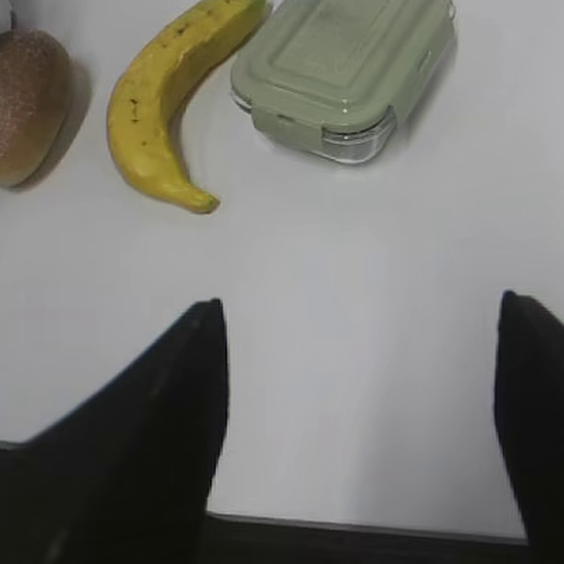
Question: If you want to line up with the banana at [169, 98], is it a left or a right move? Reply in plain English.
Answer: The banana at [169, 98] is positioned to the gripper's left.

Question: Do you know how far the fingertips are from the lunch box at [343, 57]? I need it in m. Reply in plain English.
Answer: From the end effector fingertips to the lunch box at [343, 57] it is 0.296 m.

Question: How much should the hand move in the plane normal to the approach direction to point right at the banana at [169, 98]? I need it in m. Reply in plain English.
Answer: In gripper coordinates, pointing the fingers straight at the banana at [169, 98] calls for a shift of 0.116 m to the left and 0.047 m down.

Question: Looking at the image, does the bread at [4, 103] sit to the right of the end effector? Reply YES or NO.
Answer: NO.

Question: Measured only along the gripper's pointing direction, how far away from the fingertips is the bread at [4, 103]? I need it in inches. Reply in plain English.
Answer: Looking down the gripper's axis, the fingertips are behind the bread at [4, 103] by 11.4 in.

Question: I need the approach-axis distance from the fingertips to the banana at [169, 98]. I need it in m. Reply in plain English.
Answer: Moving straight along its axis, the tool tip reaches the level of the banana at [169, 98] after 0.332 m.

